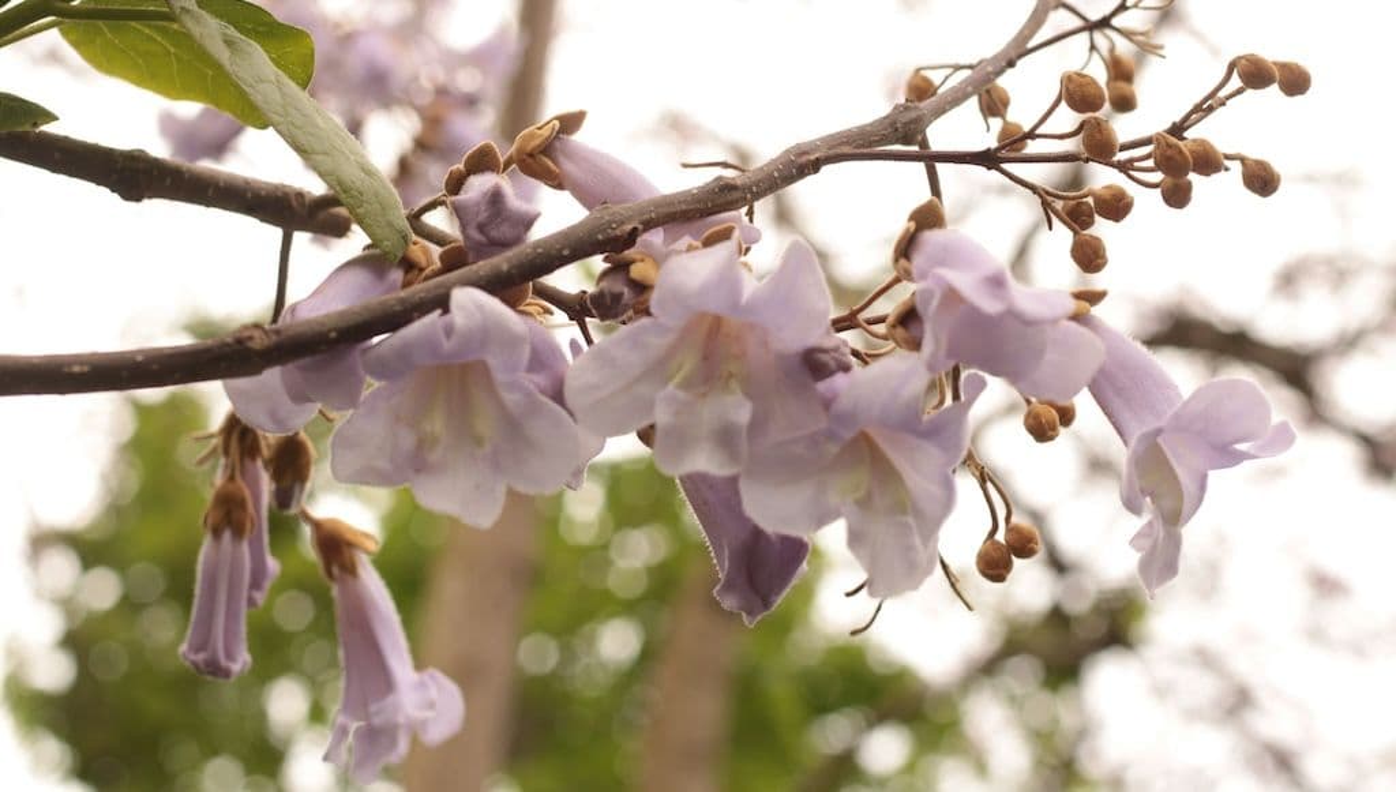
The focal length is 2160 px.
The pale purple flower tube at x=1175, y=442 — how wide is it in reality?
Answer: about 4.8 cm
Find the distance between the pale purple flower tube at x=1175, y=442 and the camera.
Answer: about 44.8 cm
